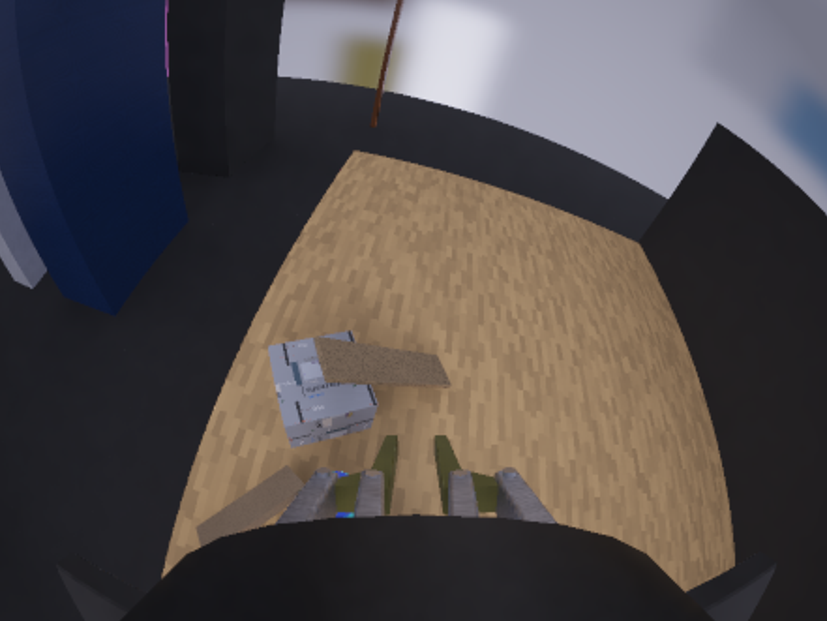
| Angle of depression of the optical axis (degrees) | 48 |
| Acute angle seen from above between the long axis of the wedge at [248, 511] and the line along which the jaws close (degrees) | 45 |
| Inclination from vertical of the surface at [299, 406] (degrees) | 90 |
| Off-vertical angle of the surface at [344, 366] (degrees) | 59 |
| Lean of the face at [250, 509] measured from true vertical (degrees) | 45 |
